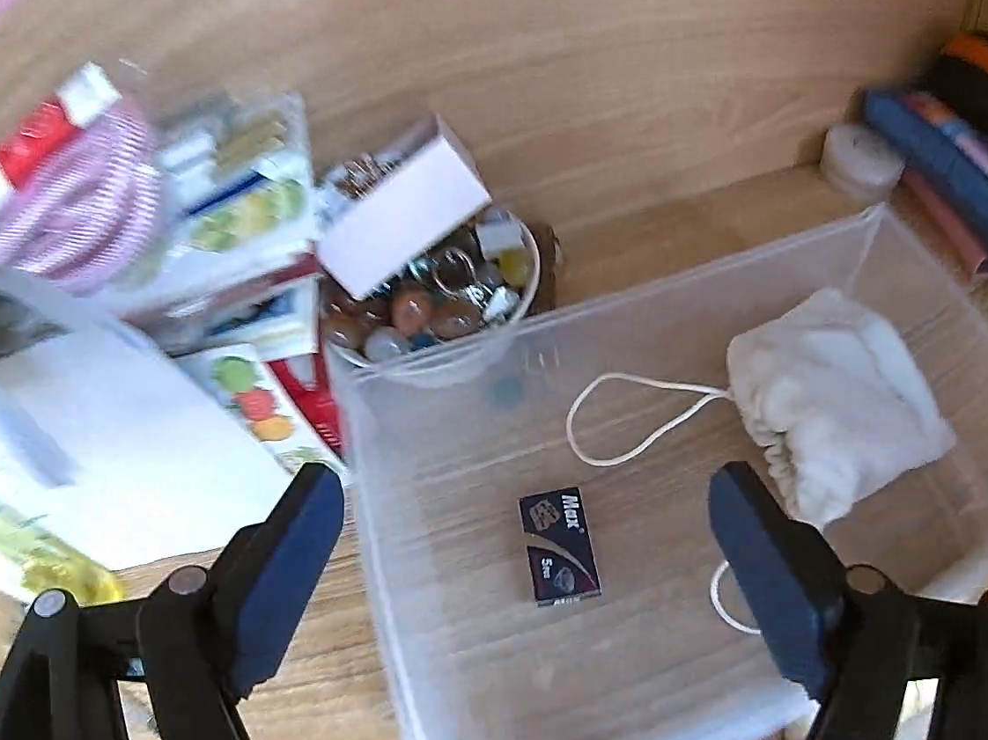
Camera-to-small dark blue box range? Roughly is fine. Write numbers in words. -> twenty-one centimetres
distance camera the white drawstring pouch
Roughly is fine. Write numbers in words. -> seventeen centimetres
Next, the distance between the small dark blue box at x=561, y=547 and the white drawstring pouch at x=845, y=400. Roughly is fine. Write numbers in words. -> thirteen centimetres
